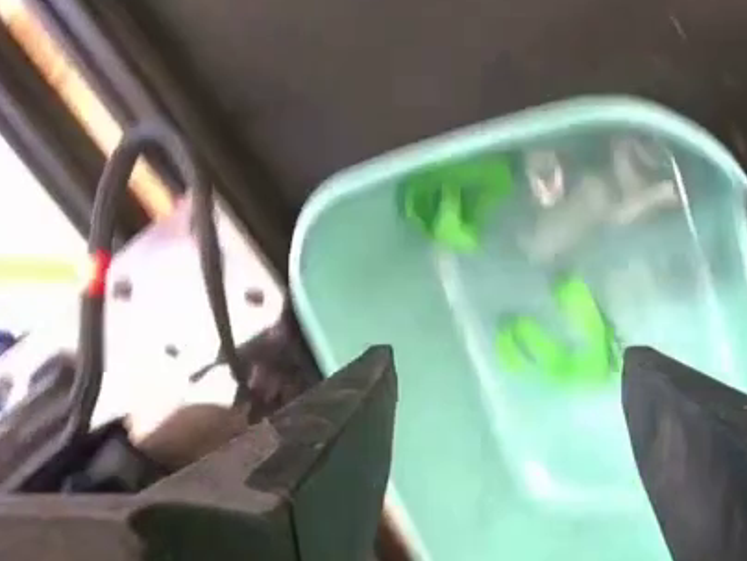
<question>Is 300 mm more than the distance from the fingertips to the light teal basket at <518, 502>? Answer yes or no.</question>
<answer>Yes</answer>
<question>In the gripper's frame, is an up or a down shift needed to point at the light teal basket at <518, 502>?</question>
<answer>Down</answer>
